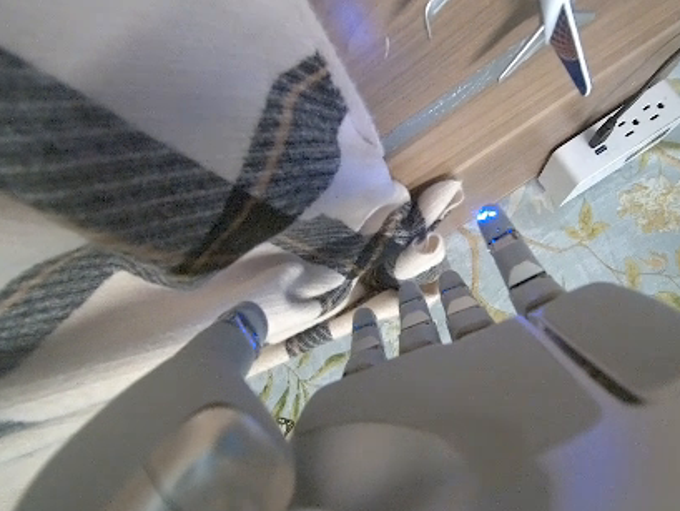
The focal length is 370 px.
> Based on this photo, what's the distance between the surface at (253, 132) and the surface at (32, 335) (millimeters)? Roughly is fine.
117
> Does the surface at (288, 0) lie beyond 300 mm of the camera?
nope
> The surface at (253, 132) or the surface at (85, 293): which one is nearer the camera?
surface at (253, 132)
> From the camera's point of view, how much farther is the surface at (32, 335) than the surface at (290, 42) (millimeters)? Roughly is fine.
34
